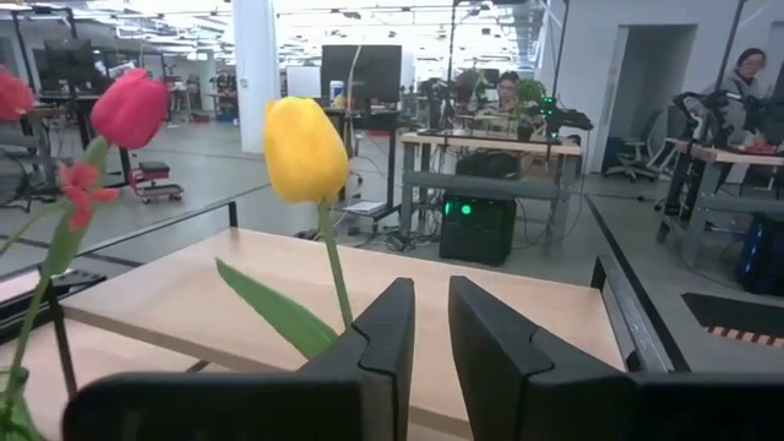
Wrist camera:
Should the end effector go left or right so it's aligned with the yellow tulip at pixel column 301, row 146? Left
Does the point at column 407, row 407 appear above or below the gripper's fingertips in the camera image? Below
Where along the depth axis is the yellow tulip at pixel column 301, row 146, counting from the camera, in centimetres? 18.4 centimeters
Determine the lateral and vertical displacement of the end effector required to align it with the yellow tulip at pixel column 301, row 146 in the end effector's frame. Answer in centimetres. 5.3 centimeters left, 2.4 centimeters up
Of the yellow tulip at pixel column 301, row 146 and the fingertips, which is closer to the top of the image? The yellow tulip at pixel column 301, row 146
